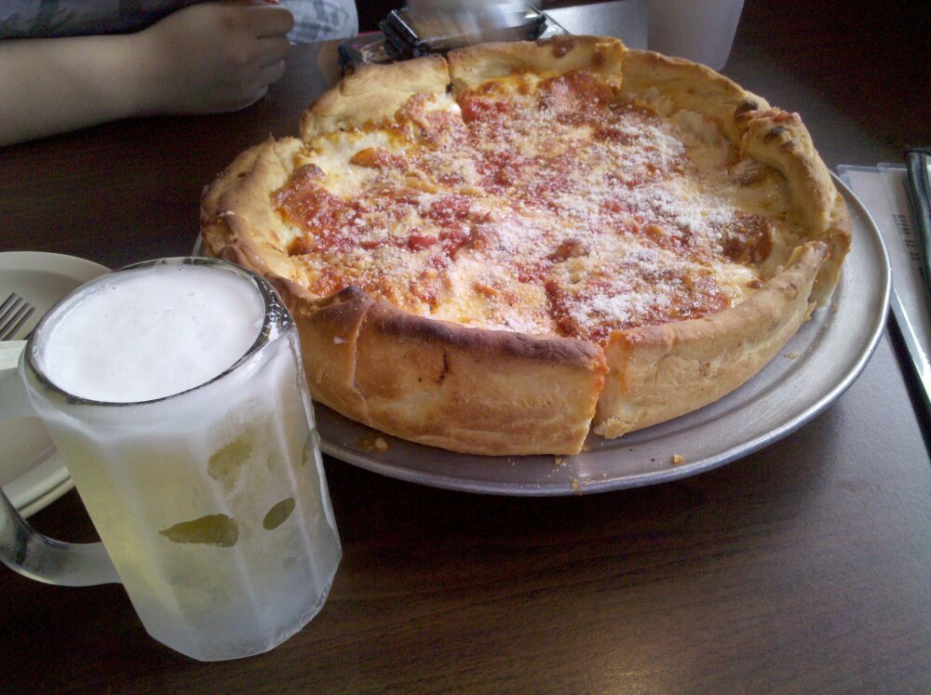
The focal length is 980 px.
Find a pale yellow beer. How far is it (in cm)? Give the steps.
Location: (194, 451)
Opposite edges: (127, 270), (266, 649)
Size in pixels = √((266 − 127)² + (649 − 270)²) = 404 px
Real size ≈ 13.0 cm
Distance = focal length × real size / size in pixels = 980 × 13.0 / 404 = 31.5 cm
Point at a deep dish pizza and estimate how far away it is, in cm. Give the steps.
Location: (536, 242)
Opposite edges: (206, 247), (848, 233)
Size in pixels = √((848 − 206)² + (247 − 233)²) = 642 px
Real size ≈ 33.3 cm
Distance = focal length × real size / size in pixels = 980 × 33.3 / 642 = 50.8 cm
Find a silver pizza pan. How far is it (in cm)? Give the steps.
Location: (683, 434)
Opposite edges: (348, 462), (883, 327)
Size in pixels = √((883 − 348)² + (462 − 327)²) = 552 px
Real size ≈ 23.4 cm
Distance = focal length × real size / size in pixels = 980 × 23.4 / 552 = 41.5 cm
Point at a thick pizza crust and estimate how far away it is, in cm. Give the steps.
Location: (504, 363)
Opposite edges: (210, 251), (848, 247)
Size in pixels = √((848 − 210)² + (251 − 247)²) = 638 px
Real size ≈ 27.3 cm
Distance = focal length × real size / size in pixels = 980 × 27.3 / 638 = 41.9 cm
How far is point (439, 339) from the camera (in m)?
0.402
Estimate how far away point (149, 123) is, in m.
0.710
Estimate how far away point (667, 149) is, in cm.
58.6
